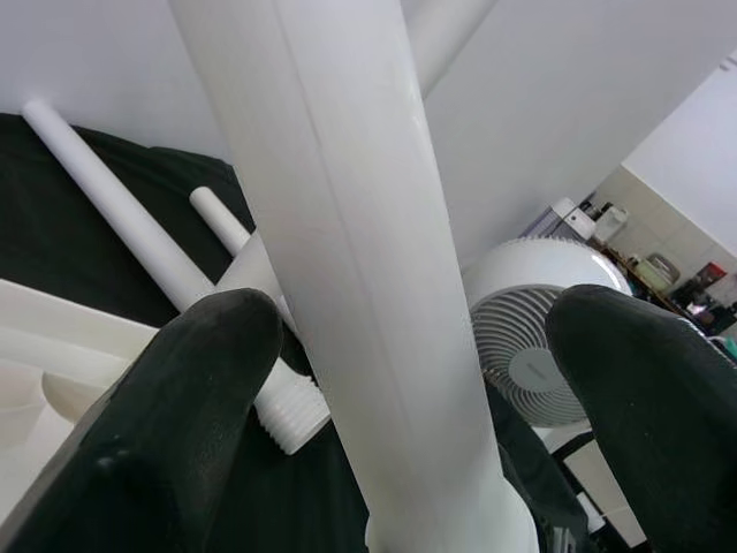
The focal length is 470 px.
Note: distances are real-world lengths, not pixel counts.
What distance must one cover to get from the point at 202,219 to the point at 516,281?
0.40 meters

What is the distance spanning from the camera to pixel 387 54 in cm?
7.2

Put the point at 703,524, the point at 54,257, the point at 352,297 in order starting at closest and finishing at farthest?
the point at 703,524 → the point at 352,297 → the point at 54,257

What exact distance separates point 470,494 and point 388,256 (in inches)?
2.14

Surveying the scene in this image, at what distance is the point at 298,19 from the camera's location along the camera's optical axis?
65 mm

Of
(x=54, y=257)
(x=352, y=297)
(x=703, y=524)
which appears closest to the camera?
(x=703, y=524)

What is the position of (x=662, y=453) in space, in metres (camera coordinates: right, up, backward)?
(0.041, -0.025, -0.066)

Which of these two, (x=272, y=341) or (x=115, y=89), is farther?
(x=115, y=89)

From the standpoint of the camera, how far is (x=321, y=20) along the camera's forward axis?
0.218 feet

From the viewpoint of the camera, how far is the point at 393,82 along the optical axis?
0.241ft

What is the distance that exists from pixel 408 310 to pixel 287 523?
280 millimetres

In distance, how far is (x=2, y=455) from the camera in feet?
0.75

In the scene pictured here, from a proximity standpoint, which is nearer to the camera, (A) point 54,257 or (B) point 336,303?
(B) point 336,303

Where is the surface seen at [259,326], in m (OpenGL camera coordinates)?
(-0.021, -0.009, -0.089)

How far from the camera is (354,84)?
0.07m

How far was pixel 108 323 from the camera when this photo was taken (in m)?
0.30

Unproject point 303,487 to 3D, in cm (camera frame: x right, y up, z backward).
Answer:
(-5.0, -15.0, -33.4)

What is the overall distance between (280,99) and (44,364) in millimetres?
270

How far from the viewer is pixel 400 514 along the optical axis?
0.10 meters

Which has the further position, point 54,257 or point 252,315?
point 54,257

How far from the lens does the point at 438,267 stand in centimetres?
8.3

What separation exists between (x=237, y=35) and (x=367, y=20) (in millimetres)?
19
